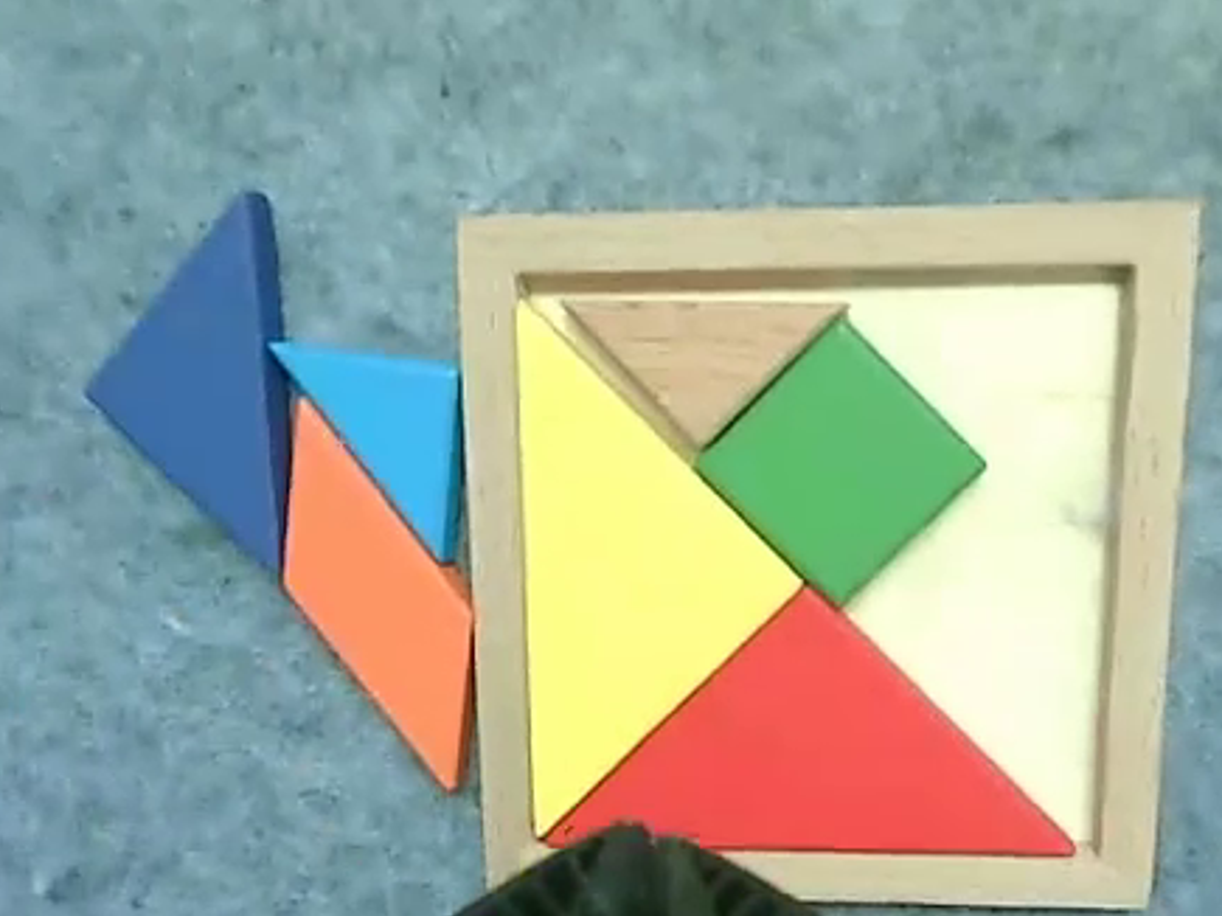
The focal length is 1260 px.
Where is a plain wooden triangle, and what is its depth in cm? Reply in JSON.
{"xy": [703, 358], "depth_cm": 21.1}
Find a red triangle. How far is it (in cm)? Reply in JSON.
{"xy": [807, 743], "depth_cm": 22.3}
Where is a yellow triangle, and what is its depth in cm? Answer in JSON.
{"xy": [653, 583], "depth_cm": 22.0}
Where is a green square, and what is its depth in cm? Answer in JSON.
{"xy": [841, 462], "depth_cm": 21.1}
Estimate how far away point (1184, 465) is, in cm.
21.7
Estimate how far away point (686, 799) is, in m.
0.23
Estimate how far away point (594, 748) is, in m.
0.23
